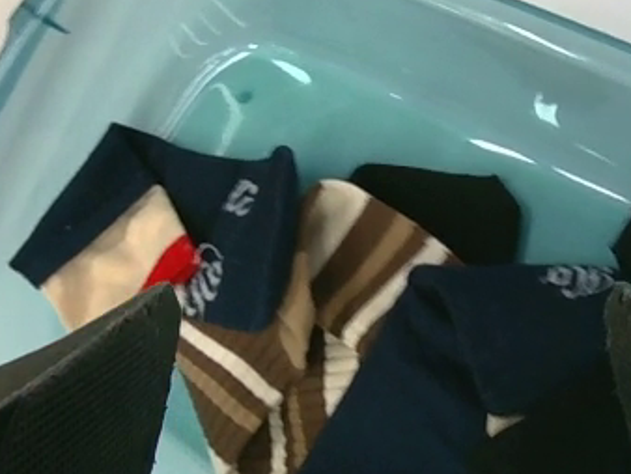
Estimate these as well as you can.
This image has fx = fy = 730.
viewer distance to the surface at (129, 8): 33.3 centimeters
the surface at (155, 13) to the surface at (38, 331) straight line: 17.4 centimeters
distance between the surface at (292, 250) and the surface at (275, 402): 7.0 centimeters
foreground pick, the surface at (570, 58) vs the surface at (155, 13): the surface at (570, 58)
the surface at (28, 370) camera range: 10.5 centimeters
